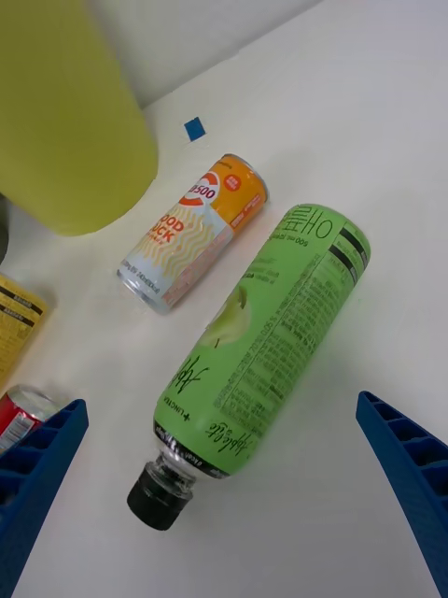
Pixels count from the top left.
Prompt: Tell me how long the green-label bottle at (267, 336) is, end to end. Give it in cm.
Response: It's 20 centimeters long.

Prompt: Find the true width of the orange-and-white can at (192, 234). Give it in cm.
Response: Just about 5 centimeters.

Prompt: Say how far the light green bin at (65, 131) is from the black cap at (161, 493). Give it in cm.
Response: Around 28 centimeters, point to point.

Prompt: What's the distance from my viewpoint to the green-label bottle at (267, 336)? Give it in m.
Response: The camera is 0.20 meters from the green-label bottle at (267, 336).

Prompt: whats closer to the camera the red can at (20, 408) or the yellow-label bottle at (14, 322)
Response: The red can is in front.

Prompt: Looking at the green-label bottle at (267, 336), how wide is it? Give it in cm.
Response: Somewhere near 6 centimeters.

